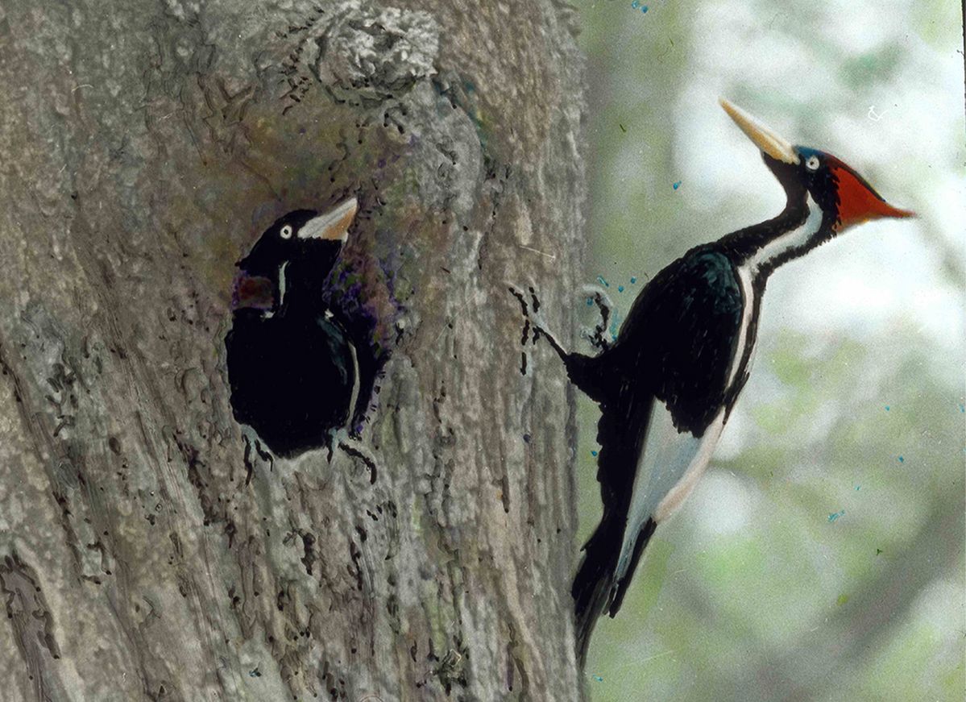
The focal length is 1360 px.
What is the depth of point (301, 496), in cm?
94.4
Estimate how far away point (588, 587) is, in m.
1.02
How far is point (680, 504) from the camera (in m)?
1.03
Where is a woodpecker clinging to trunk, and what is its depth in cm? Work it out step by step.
Position in the image: (695, 359)
Endpoints: (579, 657), (811, 150)
Span in pixels = √((811 - 579)² + (657 - 150)²) = 558 px
Real span ≈ 42.0 cm
Distance = focal length · real span / span in pixels = 1360 · 42.0 / 558 = 102.4 cm
